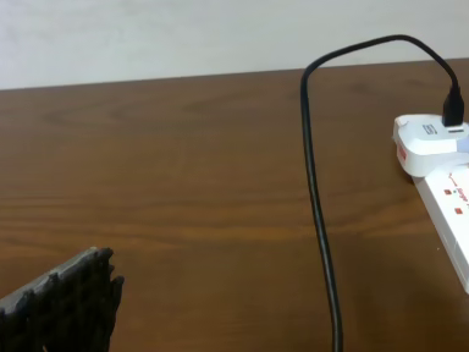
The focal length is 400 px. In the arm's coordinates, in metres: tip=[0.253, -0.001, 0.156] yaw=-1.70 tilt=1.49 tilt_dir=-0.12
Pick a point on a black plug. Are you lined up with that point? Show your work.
Black plug: at (453, 102)
Going straight down, the gripper lands: below the picture
Offset right in the picture ~ 0.131 m
Offset up in the picture ~ 0.241 m
Picture right, in the arm's axes = (cos(yaw), sin(yaw)) = (cos(-1.70), sin(-1.70)) = (-0.129, -0.992)
Picture up, in the arm's axes = (-sin(yaw), cos(yaw)) = (0.992, -0.129)
Move = offset right * picture right + offset up * picture up = 0.131 * (-0.129, -0.992) + 0.241 * (0.992, -0.129) = (0.222, -0.161) m
Goal = tip + move = (0.253, -0.001) + (0.222, -0.161) = (0.475, -0.162) m
Distance to move = sqrt(0.222**2 + (-0.161)**2) = 0.274 m
Lined up (within 0.02 m)? 0.274 >= 0.02, so no
